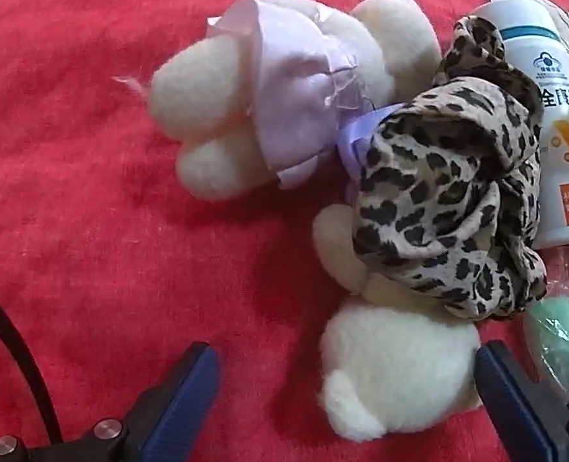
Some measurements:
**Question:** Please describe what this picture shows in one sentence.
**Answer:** Two cream plush toys, one in a pale pink garment and the other partly covered by leopard-print fabric, lie on a red cloth beside a white bottle and a green item in clear wrapping, with gripper jaws at the lower edge.

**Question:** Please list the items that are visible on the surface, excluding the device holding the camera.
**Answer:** Two plush toys, leopard-print fabric, a white bottle, a wrapped green item

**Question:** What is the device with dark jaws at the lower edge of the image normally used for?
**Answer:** Grasping and picking up objects

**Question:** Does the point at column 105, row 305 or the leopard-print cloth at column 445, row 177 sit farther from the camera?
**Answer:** The point at column 105, row 305.

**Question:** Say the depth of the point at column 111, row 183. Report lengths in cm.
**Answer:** 13.0 cm.

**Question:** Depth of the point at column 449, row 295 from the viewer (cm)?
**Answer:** 8.9 cm.

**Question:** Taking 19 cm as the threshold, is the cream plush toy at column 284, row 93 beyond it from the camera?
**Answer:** Nope.

